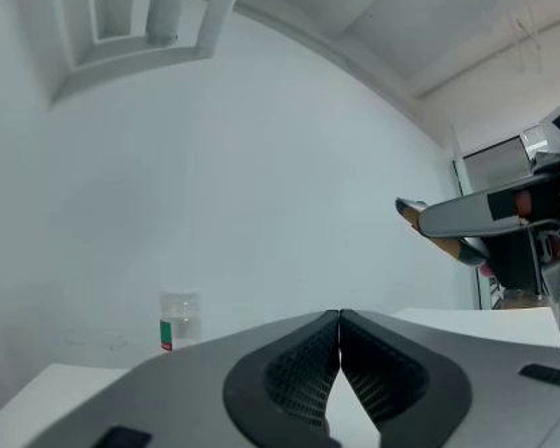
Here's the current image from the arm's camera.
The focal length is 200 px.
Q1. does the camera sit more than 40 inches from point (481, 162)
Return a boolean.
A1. True

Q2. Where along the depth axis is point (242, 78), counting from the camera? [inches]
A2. Around 32.9 inches

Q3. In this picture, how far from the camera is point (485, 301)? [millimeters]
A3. Around 1483 millimeters

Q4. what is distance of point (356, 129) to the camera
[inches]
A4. Around 44.8 inches

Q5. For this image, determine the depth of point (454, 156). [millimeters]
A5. Around 1881 millimeters

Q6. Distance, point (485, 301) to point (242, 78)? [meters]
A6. Around 3.035 meters

